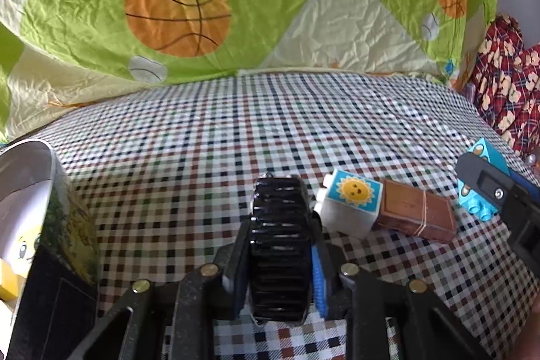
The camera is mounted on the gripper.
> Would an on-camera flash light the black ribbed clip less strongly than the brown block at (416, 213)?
no
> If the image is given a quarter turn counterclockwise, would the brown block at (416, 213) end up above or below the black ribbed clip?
above
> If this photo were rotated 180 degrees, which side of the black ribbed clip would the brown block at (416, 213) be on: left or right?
left
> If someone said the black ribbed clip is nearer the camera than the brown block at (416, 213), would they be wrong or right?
right
